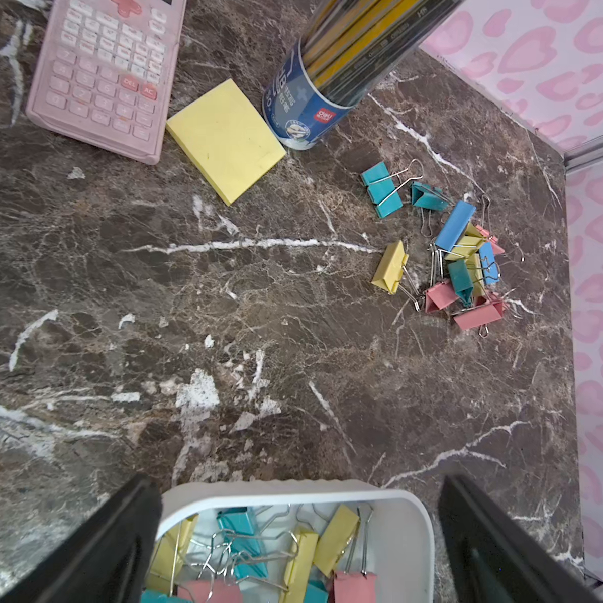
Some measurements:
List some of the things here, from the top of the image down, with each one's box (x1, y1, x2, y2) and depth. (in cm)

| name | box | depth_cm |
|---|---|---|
| pink calculator | [26, 0, 185, 164] | 23.8 |
| yellow sticky note pad | [166, 79, 285, 206] | 28.7 |
| binder clip | [361, 159, 423, 218] | 36.9 |
| binder clip | [411, 182, 449, 212] | 39.9 |
| binder clip | [435, 201, 476, 252] | 37.2 |
| binder clip | [444, 234, 486, 261] | 39.9 |
| binder clip | [371, 241, 409, 294] | 35.5 |
| binder clip | [476, 242, 500, 286] | 43.9 |
| binder clip | [448, 261, 484, 307] | 39.5 |
| binder clip | [425, 280, 459, 313] | 39.8 |
| binder clip | [452, 293, 505, 337] | 39.5 |
| binder clip | [313, 505, 359, 576] | 29.5 |
| binder clip | [217, 508, 268, 578] | 24.9 |
| binder clip | [145, 515, 198, 593] | 22.3 |
| binder clip | [279, 527, 319, 603] | 26.2 |

